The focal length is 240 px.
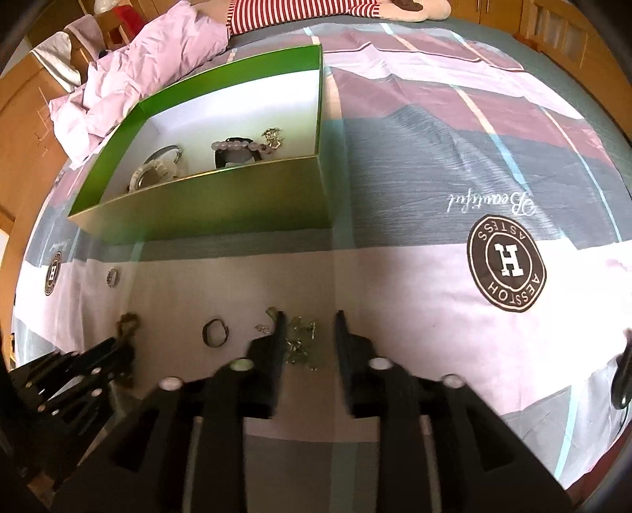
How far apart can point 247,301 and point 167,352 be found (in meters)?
0.084

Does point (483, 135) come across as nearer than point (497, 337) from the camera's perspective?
No

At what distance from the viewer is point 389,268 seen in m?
0.160

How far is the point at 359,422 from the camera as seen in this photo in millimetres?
123

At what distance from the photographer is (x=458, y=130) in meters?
0.205

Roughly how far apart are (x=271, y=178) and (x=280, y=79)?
0.660ft

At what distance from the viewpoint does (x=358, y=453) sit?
114 millimetres

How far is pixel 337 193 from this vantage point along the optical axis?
7.53 inches

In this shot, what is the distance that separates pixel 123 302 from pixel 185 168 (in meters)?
0.162

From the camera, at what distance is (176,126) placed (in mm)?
286

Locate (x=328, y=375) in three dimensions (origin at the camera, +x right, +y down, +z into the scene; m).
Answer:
(0.010, 0.074, 0.139)

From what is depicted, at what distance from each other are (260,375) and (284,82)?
30.1 centimetres

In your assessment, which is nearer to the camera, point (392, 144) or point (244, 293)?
point (244, 293)

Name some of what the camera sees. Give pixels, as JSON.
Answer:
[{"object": "tangled metal chain", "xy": [300, 335]}]

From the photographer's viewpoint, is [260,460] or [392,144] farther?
[392,144]

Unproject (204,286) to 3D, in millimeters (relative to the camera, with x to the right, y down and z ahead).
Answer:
(-85, 23, 178)

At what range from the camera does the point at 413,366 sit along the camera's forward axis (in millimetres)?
132

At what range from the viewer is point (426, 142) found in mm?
198
